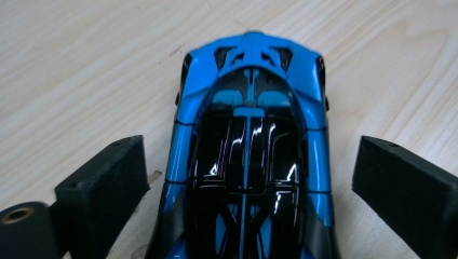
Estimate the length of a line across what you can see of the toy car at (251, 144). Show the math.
Real span: about 5.3 cm
Edges: (171, 144), (327, 144)
Span in pixels = 327 - 171 = 156 px
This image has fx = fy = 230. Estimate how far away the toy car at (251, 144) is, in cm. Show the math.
Depth = focal length * real span / span in pixels = 230 * 5.3 / 156 = 7.8 cm
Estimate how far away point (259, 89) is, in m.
0.09
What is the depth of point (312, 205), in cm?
7.0
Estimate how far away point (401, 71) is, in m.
0.13
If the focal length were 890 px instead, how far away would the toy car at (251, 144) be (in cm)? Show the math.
Depth = focal length * real span / span in pixels = 890 * 5.3 / 156 = 30.2 cm
